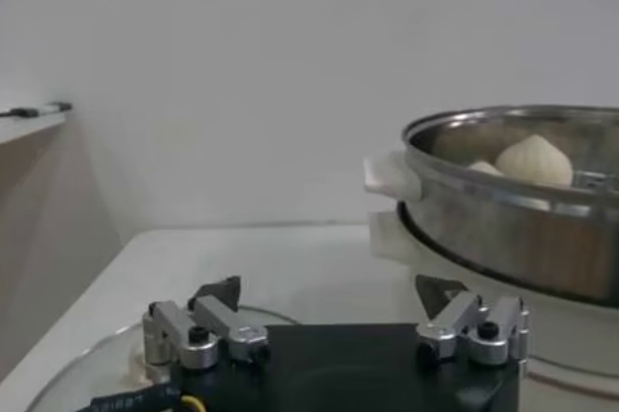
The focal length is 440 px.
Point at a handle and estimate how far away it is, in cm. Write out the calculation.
Pixel: (392, 181)
Opposite edges: (365, 176), (417, 176)
Size in pixels = 417 - 365 = 52 px
True size: about 4.3 cm
Distance = focal length * true size / size in pixels = 440 * 4.3 / 52 = 36.4 cm
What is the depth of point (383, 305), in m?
0.52
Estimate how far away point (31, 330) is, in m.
0.85
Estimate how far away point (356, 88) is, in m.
0.67
